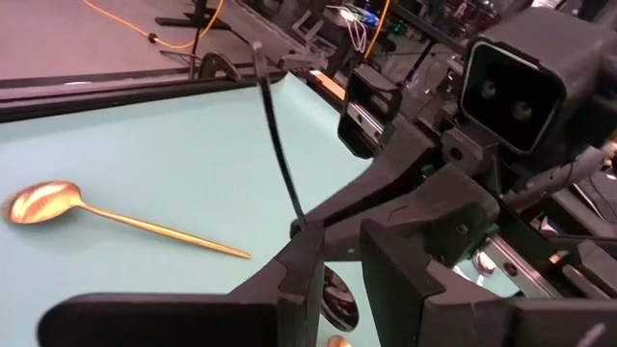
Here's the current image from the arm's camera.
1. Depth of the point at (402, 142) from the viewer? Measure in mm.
Estimated at 160 mm.
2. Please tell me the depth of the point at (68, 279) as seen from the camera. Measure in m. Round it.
Approximately 0.23 m.
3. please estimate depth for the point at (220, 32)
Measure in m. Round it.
I'd estimate 2.77 m.
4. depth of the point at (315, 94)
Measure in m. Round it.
I'd say 0.63 m.
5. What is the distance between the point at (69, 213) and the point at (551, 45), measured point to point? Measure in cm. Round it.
35 cm
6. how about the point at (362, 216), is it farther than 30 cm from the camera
no
